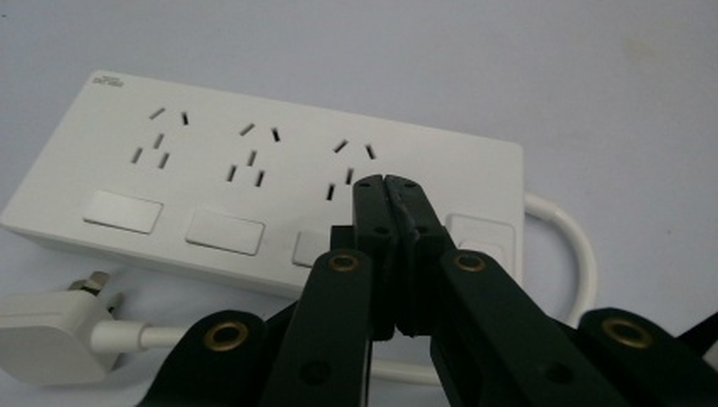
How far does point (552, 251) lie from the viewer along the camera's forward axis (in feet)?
0.57

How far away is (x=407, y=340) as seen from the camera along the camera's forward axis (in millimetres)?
155

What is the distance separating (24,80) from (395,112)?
0.702ft

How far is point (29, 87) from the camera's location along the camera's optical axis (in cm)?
20.9

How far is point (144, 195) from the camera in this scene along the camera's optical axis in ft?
0.51

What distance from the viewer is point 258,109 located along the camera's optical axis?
0.17 metres

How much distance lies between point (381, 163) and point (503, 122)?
8.6 cm

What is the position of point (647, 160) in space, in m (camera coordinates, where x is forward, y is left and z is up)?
(0.197, -0.156, 0.024)

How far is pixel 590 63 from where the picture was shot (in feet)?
0.73

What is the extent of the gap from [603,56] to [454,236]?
0.17 m

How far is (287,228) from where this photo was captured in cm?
15.1

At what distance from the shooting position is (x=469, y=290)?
0.222ft

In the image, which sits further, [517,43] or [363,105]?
[517,43]

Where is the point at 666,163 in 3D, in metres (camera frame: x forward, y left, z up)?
(0.196, -0.165, 0.022)

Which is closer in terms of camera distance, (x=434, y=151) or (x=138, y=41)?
(x=434, y=151)

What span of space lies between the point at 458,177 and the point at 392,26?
0.414ft

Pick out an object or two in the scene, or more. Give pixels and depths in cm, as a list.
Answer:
- white power strip (253, 185): 15.8 cm

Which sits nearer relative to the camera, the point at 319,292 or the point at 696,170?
the point at 319,292
